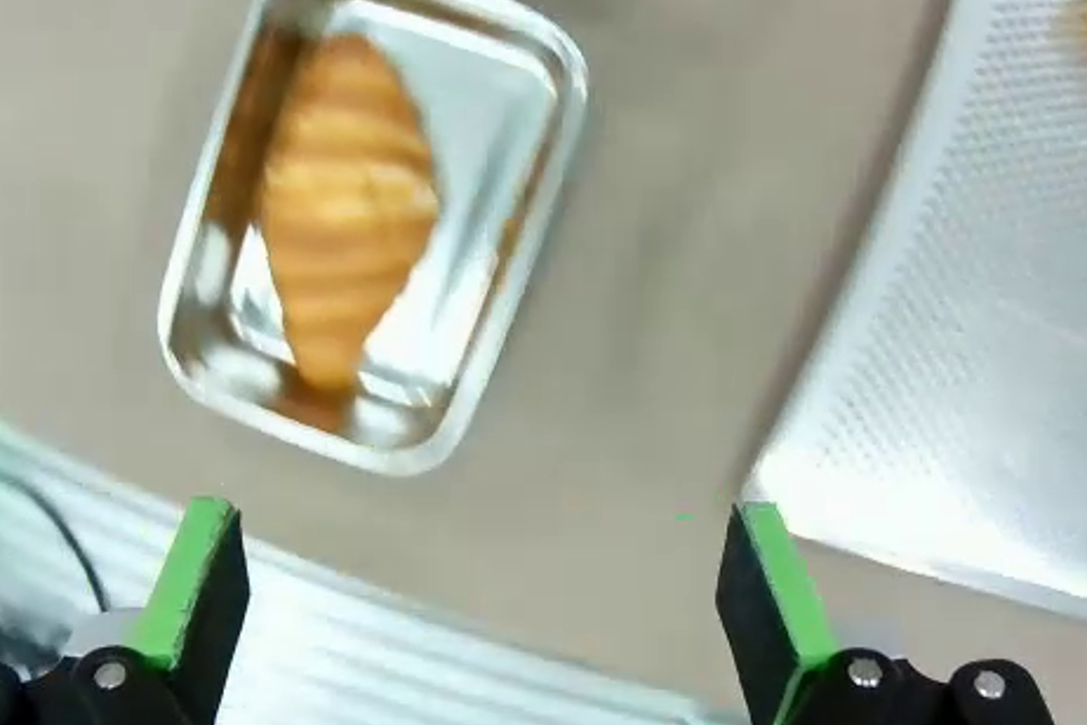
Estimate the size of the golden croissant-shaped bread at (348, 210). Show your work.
Actual size ≈ 12.0 cm
Endpoints: (320, 44), (370, 334)
Size in the image = sqrt((370 - 320)^2 + (334 - 44)^2) = 294 px
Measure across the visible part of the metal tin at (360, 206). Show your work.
Actual size ≈ 13.1 cm
Endpoints: (202, 151), (531, 266)
Size in the image = sqrt((531 - 202)^2 + (266 - 151)^2) = 349 px
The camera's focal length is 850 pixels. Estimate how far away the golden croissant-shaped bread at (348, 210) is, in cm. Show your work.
Distance from the camera = focal length * actual size / size in the image = 850 * 12.0 / 294 = 34.7 cm
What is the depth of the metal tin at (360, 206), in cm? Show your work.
Distance from the camera = focal length * actual size / size in the image = 850 * 13.1 / 349 = 31.9 cm
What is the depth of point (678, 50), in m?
0.344
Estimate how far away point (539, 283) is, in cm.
36.9
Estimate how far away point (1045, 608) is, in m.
0.385
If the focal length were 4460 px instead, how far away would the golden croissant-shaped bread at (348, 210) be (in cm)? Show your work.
Distance from the camera = focal length * actual size / size in the image = 4460 * 12.0 / 294 = 182.0 cm
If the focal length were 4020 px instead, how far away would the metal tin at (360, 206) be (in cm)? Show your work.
Distance from the camera = focal length * actual size / size in the image = 4020 * 13.1 / 349 = 150.9 cm
